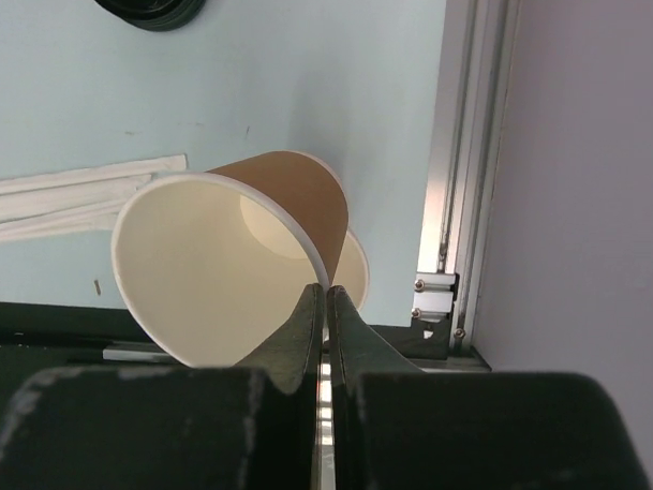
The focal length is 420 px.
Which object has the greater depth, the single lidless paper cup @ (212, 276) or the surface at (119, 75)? the surface at (119, 75)
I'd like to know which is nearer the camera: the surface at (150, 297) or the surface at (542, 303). the surface at (150, 297)
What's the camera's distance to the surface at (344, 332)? roughly 9.8 centimeters
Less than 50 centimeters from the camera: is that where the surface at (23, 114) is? yes
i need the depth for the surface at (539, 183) roughly 34.2 centimeters
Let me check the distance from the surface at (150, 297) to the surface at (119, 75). roughly 27.1 centimeters
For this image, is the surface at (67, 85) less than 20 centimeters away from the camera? no
